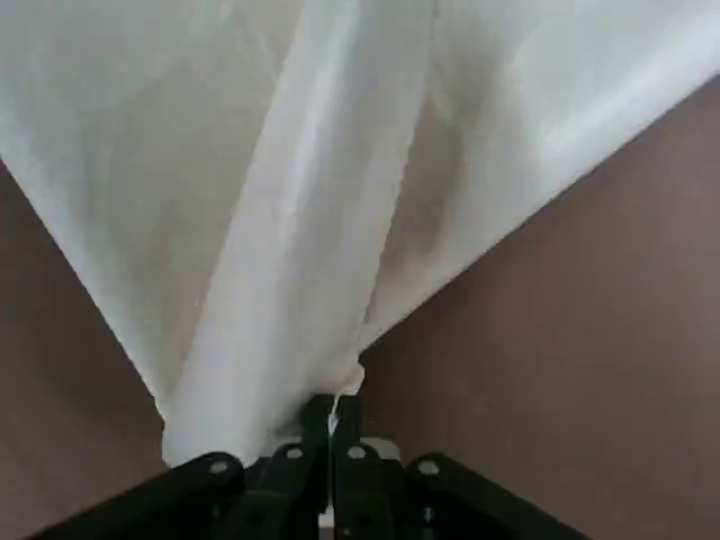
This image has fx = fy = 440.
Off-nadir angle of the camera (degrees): 15 deg
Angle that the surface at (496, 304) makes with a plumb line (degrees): 90 deg
